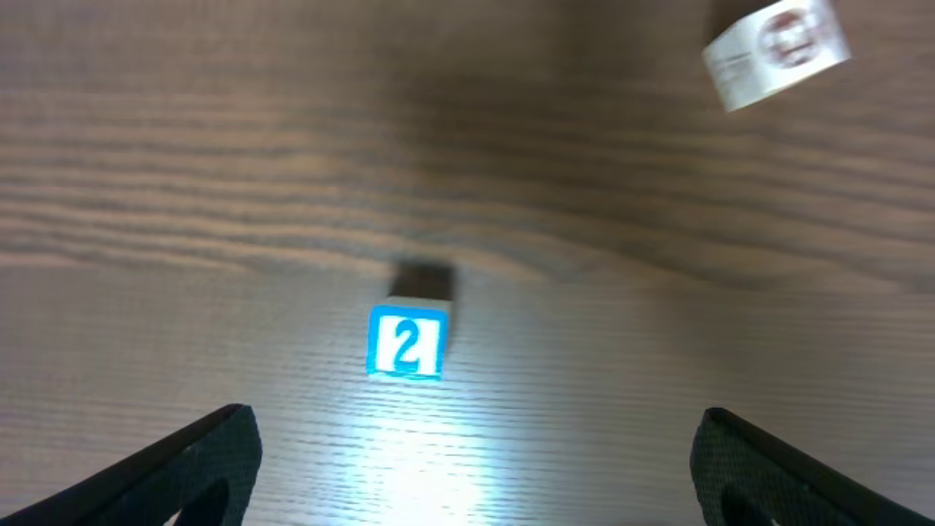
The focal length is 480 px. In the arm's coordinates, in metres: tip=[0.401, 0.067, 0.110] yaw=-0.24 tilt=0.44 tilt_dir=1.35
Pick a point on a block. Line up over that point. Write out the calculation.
Block: at (406, 341)
Where the gripper would land: (472, 332)
Error right in the picture: about -0.025 m
Error up in the picture: about 0.002 m
Picture right, in the arm's axes = (cos(yaw), sin(yaw)) = (cos(-0.24), sin(-0.24)) = (0.971, -0.238)
Picture up, in the arm's axes = (-sin(yaw), cos(yaw)) = (0.238, 0.971)
Move = error right * picture right + error up * picture up = -0.025 * (0.971, -0.238) + 0.002 * (0.238, 0.971) = (-0.024, 0.008) m
Goal = tip + move = (0.401, 0.067) + (-0.024, 0.008) = (0.377, 0.075) m
Length of the move = sqrt((-0.024)^2 + 0.008^2) = 0.025 m
Lined up before the move (within 0.02 m)? 0.025 >= 0.02, so no
